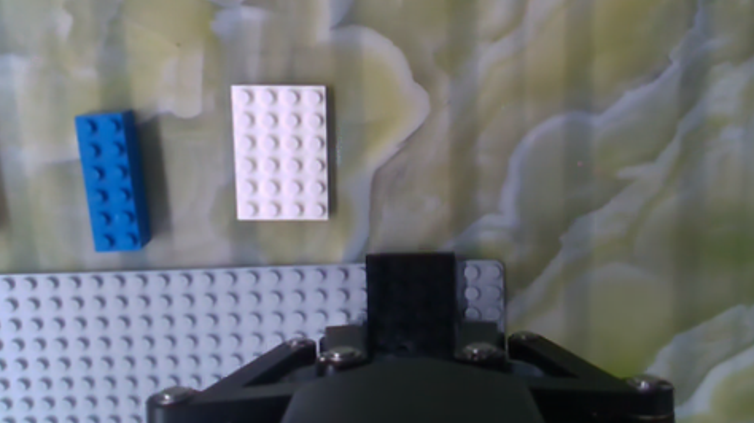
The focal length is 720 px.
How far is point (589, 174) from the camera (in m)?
0.253
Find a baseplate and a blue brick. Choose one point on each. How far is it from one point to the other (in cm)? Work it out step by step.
Baseplate: pixel (45, 349), depth ≈ 26.4 cm
Blue brick: pixel (105, 131), depth ≈ 23.8 cm
Gap across the image ≈ 8.6 cm
Depth gap = 26.4 − 23.8 = 2.6 cm
Total distance = √(gap across the image² + depth gap²) = √(8.6² + 2.6²) = 9.0 cm
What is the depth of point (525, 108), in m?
0.249
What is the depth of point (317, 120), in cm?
24.5
